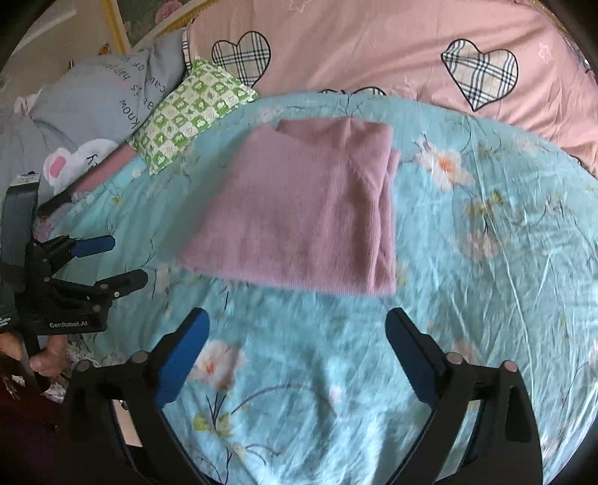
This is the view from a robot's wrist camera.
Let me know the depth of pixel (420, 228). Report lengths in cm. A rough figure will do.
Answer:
26
